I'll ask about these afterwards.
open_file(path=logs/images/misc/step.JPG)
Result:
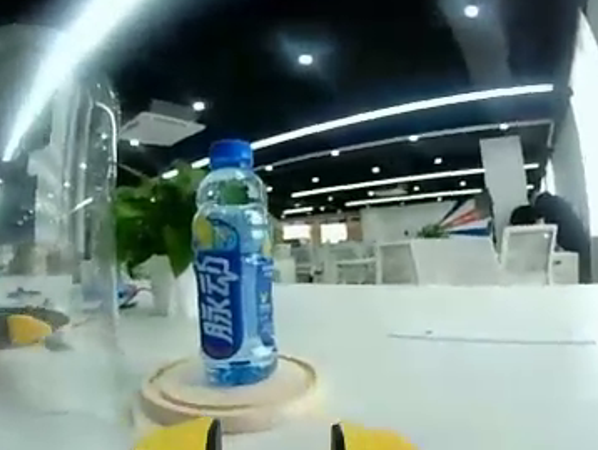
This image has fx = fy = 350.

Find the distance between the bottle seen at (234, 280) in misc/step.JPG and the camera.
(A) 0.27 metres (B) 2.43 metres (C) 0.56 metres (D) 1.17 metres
A
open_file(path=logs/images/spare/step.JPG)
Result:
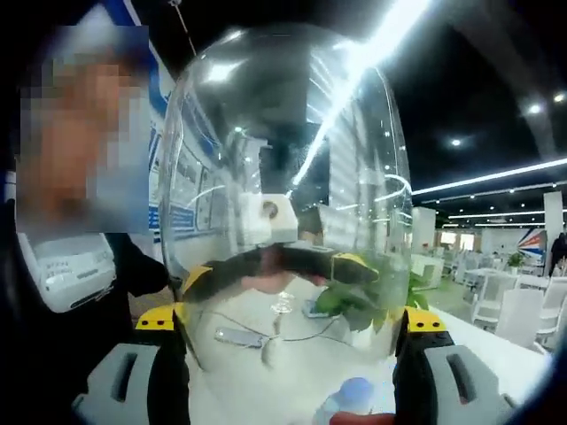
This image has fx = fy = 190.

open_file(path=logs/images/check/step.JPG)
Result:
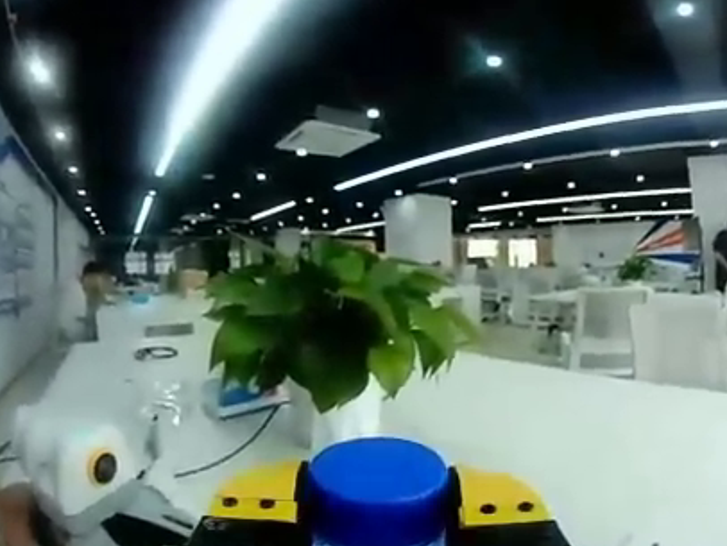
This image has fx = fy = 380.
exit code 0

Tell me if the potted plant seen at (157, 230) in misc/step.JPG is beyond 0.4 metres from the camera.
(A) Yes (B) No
A
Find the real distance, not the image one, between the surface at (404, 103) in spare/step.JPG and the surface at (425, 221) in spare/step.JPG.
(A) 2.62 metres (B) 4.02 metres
B
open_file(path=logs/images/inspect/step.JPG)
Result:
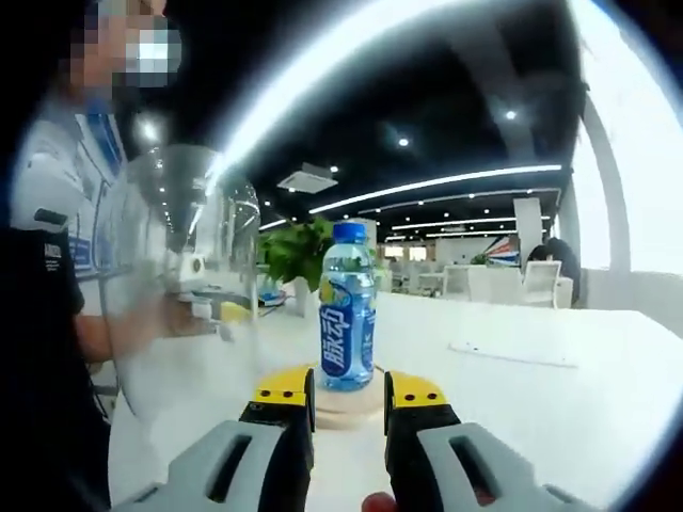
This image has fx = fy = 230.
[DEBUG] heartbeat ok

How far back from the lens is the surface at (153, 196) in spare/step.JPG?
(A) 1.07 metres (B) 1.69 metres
B
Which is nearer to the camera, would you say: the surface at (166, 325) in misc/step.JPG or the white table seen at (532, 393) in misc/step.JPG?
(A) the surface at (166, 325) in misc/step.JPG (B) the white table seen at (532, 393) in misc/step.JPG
B
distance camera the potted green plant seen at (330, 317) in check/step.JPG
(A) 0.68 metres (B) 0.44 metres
B
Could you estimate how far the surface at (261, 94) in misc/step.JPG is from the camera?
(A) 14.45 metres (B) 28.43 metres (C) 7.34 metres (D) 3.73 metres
D
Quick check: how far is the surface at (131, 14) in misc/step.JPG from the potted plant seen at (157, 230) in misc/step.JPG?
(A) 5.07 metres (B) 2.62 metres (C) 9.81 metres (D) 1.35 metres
B
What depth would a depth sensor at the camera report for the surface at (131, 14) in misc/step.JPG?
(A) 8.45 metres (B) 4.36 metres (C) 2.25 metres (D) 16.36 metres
C
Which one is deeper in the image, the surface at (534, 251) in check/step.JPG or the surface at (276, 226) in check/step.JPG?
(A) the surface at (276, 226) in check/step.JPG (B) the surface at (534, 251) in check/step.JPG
A
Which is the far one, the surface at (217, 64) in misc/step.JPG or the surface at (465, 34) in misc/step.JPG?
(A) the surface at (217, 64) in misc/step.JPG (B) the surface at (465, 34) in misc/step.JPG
A
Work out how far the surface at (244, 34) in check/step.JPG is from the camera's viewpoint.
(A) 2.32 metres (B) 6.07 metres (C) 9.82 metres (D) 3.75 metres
A
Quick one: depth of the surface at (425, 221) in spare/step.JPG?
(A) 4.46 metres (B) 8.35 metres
A
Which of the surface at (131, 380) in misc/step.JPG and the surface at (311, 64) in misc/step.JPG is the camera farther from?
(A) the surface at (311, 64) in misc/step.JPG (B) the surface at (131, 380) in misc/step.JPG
A
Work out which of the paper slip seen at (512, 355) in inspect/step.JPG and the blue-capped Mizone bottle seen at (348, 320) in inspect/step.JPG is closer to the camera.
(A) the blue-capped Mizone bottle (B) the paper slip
A
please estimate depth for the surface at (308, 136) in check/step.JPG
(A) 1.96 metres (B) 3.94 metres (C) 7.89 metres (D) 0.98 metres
B
